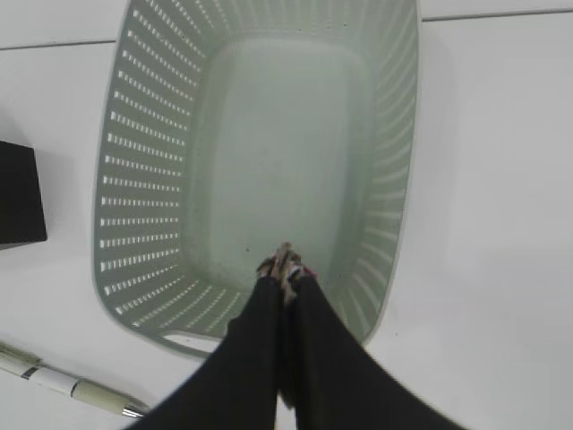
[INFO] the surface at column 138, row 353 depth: 31.3 centimeters
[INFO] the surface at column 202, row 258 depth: 30.7 centimeters
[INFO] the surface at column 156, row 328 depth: 22.5 centimeters
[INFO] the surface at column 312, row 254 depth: 29.9 centimeters
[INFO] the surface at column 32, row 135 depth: 33.5 centimeters
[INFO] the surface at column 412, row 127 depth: 21.5 centimeters
